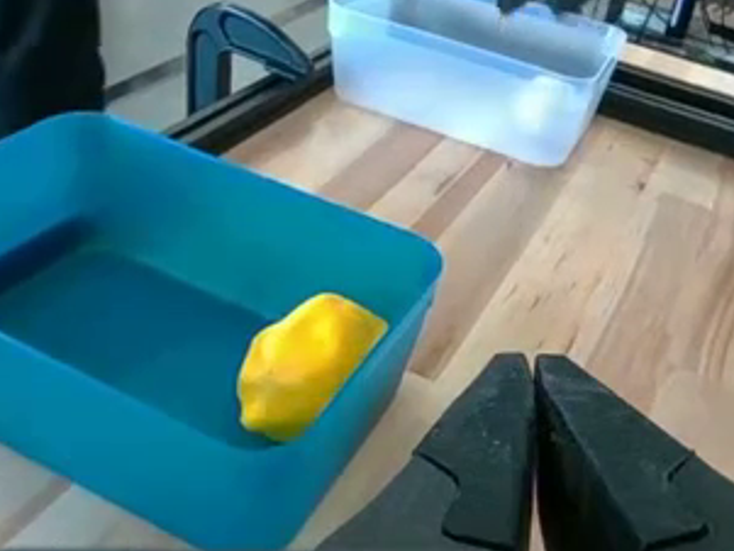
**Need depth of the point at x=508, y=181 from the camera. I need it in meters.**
0.485 m

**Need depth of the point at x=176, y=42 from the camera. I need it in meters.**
2.782 m

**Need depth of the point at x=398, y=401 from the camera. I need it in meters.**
0.333 m

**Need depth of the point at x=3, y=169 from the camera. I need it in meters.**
0.339 m

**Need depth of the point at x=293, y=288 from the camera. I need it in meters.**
0.351 m

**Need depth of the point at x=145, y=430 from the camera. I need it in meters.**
0.240 m

